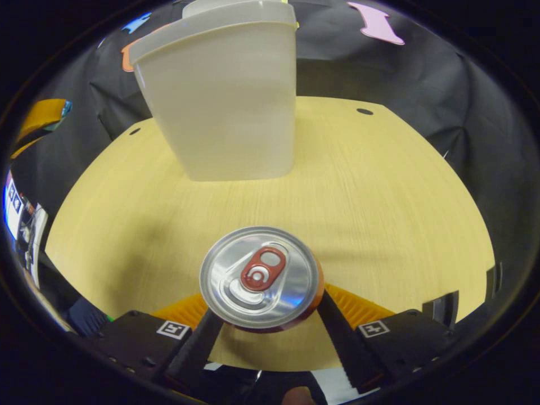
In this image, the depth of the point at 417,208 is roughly 7.8 in.
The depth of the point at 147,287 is 6.3 in.
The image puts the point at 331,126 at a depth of 14.2 in.
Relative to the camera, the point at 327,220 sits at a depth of 8.1 in.
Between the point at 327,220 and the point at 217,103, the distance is 7.9 in.
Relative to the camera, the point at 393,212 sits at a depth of 7.9 in.
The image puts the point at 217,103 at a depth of 6.4 in.
